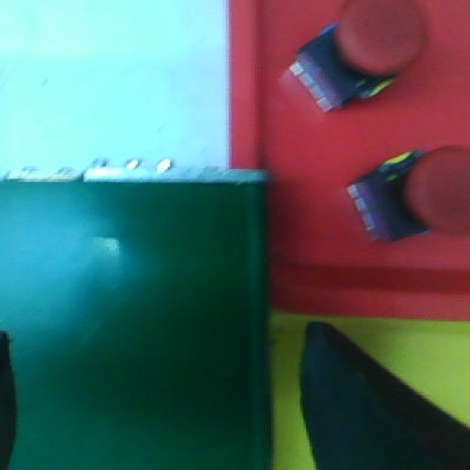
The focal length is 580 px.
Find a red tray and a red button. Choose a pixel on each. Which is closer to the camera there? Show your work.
Red tray: at (469, 94), depth: about 32.3 cm
Red button: at (381, 32), depth: about 24.7 cm
Comparison: 24.7 < 32.3
Closer: red button
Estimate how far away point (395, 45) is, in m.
0.25
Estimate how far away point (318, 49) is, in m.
0.28
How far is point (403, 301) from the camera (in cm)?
28.5
